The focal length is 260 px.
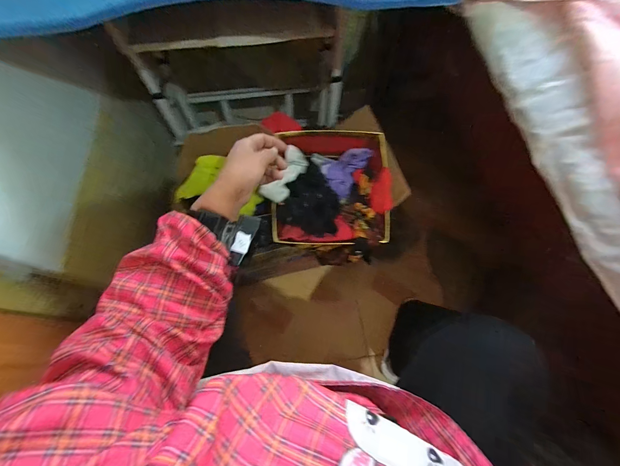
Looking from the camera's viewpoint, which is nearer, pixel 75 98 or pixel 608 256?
pixel 608 256

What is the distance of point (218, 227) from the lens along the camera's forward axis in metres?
0.338

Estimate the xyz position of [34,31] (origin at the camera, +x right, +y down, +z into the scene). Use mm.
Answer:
(-468, -342, 447)

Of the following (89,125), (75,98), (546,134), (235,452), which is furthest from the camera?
(89,125)

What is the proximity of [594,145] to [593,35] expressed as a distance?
0.480ft

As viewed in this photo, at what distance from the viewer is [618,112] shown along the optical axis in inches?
12.86

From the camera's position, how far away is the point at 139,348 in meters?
0.250

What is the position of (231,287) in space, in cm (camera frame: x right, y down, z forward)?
(-10.4, 7.2, 34.6)

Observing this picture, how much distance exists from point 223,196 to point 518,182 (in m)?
0.806

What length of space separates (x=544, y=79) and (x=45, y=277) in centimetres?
93.3

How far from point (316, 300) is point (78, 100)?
0.891 metres

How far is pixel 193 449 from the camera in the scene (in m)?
0.152

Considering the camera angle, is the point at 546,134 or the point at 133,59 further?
the point at 133,59

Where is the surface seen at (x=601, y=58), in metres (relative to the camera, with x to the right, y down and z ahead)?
(0.378, -0.226, 0.341)

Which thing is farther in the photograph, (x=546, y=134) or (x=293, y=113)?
(x=293, y=113)

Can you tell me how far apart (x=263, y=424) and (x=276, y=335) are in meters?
0.781

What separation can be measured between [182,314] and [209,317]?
0.109ft

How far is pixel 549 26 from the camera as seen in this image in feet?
1.315

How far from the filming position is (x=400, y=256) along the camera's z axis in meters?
0.965

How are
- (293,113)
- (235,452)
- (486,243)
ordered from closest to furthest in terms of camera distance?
(235,452)
(486,243)
(293,113)

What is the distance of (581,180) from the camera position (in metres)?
0.347

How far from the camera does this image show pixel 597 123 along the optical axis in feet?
1.131

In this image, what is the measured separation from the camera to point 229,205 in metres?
0.356
